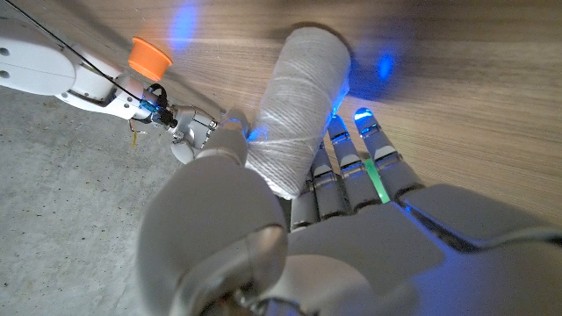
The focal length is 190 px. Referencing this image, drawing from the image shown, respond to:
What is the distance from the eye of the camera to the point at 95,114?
2.128 feet

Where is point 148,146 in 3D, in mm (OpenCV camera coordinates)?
(-552, -83, 808)

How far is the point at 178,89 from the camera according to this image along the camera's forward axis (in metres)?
0.57

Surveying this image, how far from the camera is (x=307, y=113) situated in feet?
0.35

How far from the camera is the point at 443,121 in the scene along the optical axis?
157mm

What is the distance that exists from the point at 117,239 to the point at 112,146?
0.38 meters

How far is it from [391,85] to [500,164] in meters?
0.14

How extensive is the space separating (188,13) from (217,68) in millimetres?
99

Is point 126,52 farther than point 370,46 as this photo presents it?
Yes

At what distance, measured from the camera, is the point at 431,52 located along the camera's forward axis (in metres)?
0.11

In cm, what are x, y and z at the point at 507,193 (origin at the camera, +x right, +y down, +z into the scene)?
(26.6, 2.8, 23.0)

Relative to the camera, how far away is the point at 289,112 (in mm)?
106

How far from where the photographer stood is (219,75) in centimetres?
30.1

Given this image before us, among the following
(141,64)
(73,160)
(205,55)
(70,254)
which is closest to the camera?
(205,55)

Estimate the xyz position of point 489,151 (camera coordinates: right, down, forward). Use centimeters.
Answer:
(17.8, -1.3, 16.7)

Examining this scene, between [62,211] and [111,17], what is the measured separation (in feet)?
2.35

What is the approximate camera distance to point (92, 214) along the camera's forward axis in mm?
730

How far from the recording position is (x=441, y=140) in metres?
0.18

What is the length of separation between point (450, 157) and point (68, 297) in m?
1.24

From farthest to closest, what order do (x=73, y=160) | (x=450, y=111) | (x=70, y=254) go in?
(x=70, y=254) → (x=73, y=160) → (x=450, y=111)

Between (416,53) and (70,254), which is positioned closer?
(416,53)

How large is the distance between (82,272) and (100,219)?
0.21 meters

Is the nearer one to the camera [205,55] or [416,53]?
[416,53]
